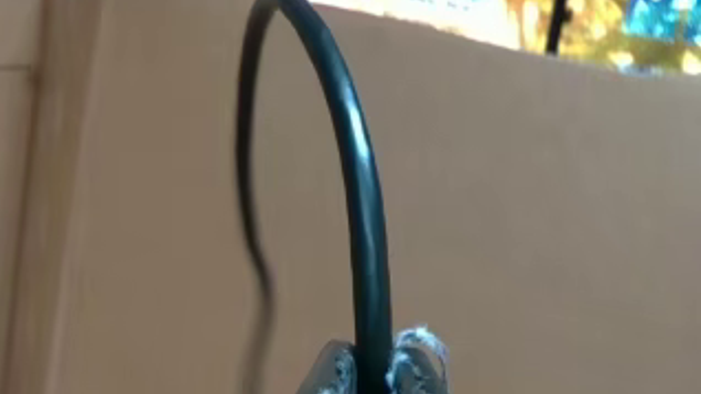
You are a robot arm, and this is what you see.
<question>What's the z-distance of pixel (x=682, y=300) from the camera? Reply in plain English.</question>
<answer>About 0.524 m from the camera.</answer>
<question>Can you tell how far pixel (x=680, y=271) is from the camera? Reply in plain English.</question>
<answer>About 0.519 m.</answer>
<question>the depth at pixel (x=18, y=241)? Reply in plain English.</question>
<answer>0.696 m.</answer>
<question>Report the depth value at pixel (x=393, y=111). Reply in plain English.</question>
<answer>0.545 m.</answer>
<question>What is the true 3D distance from pixel (x=223, y=93) to pixel (x=393, y=111)? Reply in plain English.</question>
<answer>Approximately 0.152 m.</answer>
